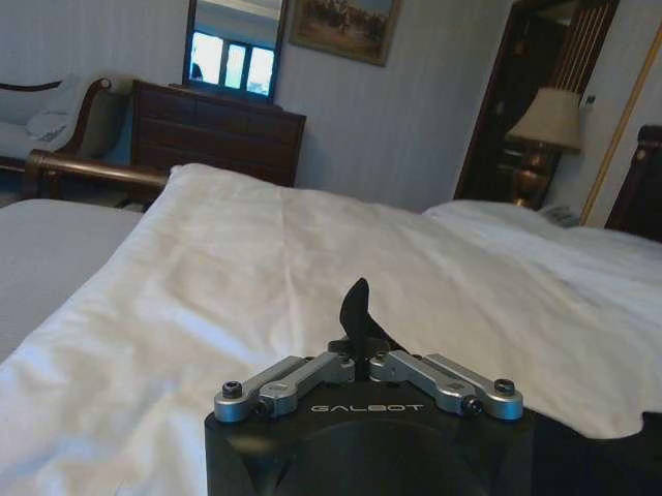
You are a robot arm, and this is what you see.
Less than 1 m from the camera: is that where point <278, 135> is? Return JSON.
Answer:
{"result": false}
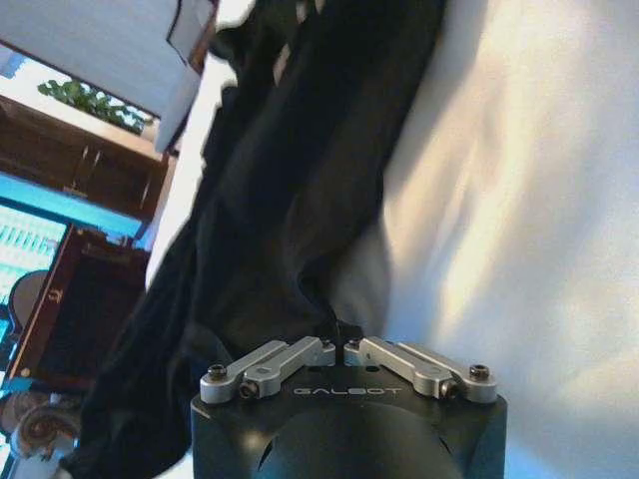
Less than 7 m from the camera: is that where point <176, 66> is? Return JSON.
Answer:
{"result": true}
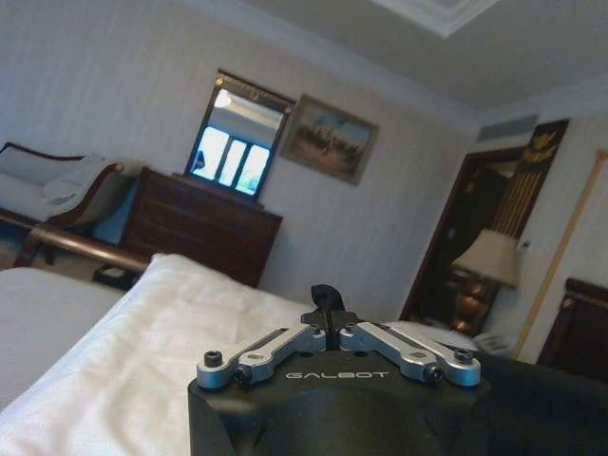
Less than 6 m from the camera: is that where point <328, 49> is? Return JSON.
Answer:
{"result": true}
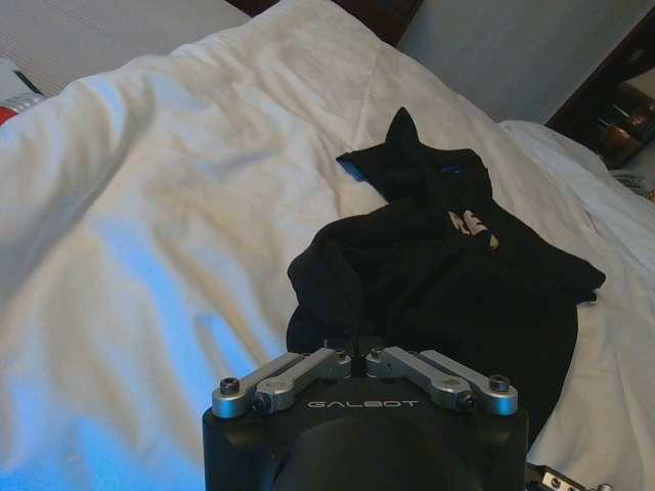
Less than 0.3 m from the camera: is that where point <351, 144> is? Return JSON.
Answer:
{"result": false}
